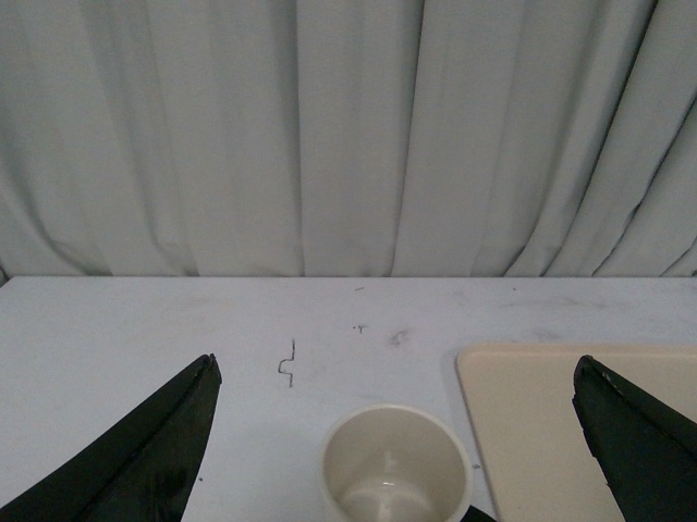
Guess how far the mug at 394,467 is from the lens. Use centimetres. 33.6 cm
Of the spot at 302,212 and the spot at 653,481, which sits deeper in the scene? the spot at 302,212
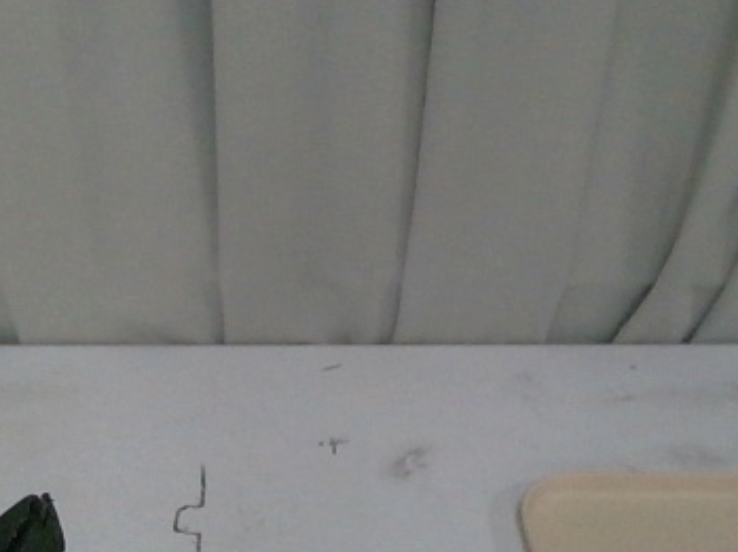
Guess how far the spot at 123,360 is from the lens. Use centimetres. 56.9 cm
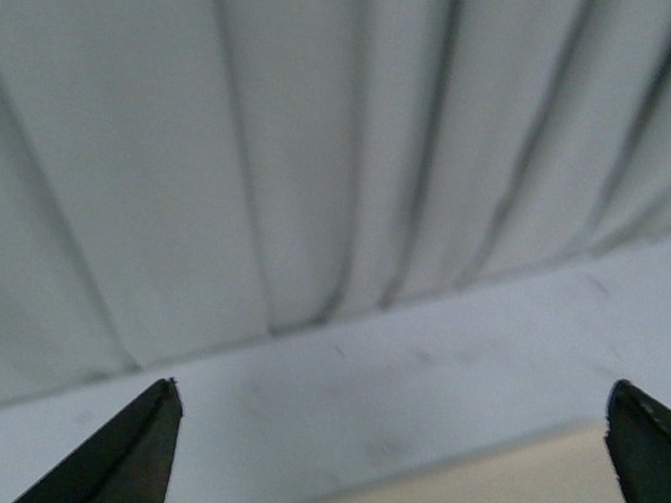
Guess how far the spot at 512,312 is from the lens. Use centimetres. 44.6 cm
